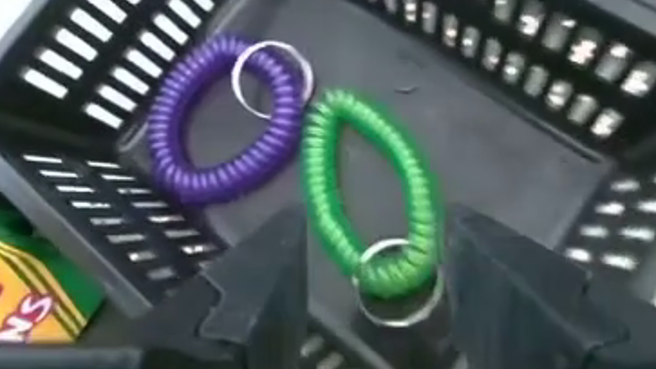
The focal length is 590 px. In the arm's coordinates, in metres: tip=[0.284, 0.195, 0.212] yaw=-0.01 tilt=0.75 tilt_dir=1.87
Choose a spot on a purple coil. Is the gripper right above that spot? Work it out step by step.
Purple coil: at (217, 118)
Spot straight below the gripper: (422, 274)
Gap right in the image ≈ -0.063 m
Gap up in the image ≈ 0.051 m
Image right, in the arm's axes = (cos(yaw), sin(yaw)) = (cos(-0.01), sin(-0.01)) = (1.000, -0.010)
Image up, in the arm's axes = (-sin(yaw), cos(yaw)) = (0.010, 1.000)
Move = gap right × image right + gap up × image up = -0.063 × (1.000, -0.010) + 0.051 × (0.010, 1.000) = (-0.062, 0.052) m
New position = tip + move = (0.284, 0.195) + (-0.062, 0.052) = (0.222, 0.247) m
Length of the move = √((-0.062)² + 0.052²) = 0.081 m
Lined up (within 0.02 m)? 0.081 ≥ 0.02, so no
